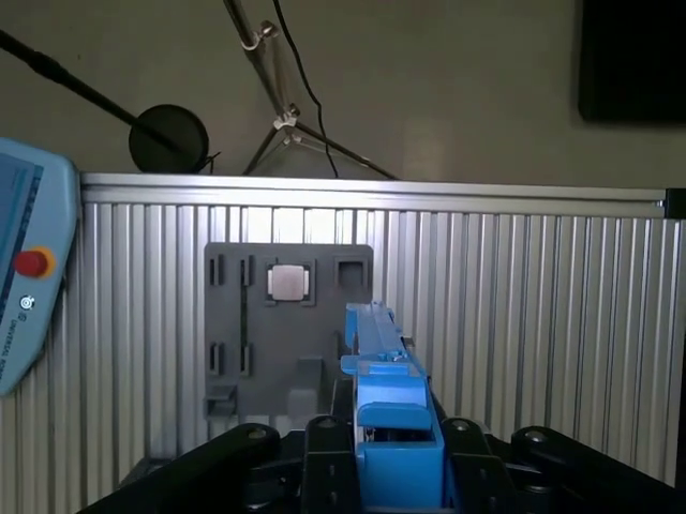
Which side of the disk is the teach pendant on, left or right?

left

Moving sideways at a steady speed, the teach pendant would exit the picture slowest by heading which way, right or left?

right

